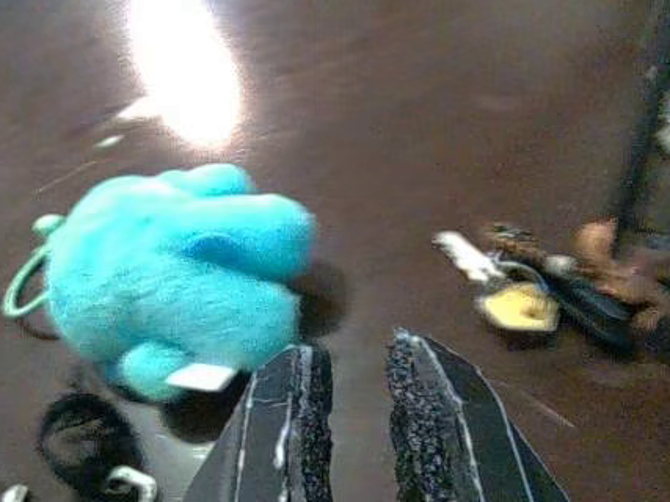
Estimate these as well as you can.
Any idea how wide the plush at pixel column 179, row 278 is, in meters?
0.090 m.
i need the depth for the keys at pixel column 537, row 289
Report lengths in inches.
7.9 in.
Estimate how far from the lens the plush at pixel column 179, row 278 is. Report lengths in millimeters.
197 mm.
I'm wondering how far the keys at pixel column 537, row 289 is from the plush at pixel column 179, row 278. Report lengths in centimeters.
11.2 cm.
